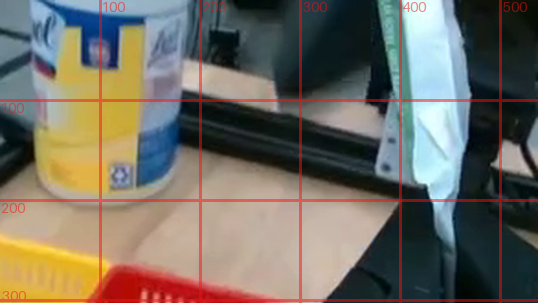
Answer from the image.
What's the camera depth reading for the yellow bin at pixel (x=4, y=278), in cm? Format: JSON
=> {"value_cm": 37.7}
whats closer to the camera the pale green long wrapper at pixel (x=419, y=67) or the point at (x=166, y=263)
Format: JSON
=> {"value": "pale green long wrapper at pixel (x=419, y=67)"}
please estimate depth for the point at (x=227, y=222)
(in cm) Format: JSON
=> {"value_cm": 49.6}
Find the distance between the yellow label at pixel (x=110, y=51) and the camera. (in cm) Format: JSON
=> {"value_cm": 42.2}
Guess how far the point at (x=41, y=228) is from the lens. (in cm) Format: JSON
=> {"value_cm": 46.6}
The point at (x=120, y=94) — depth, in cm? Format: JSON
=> {"value_cm": 44.1}
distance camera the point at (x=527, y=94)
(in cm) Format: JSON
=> {"value_cm": 48.0}
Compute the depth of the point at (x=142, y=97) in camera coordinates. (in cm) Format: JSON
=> {"value_cm": 44.8}
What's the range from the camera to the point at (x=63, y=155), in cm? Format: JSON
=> {"value_cm": 46.9}
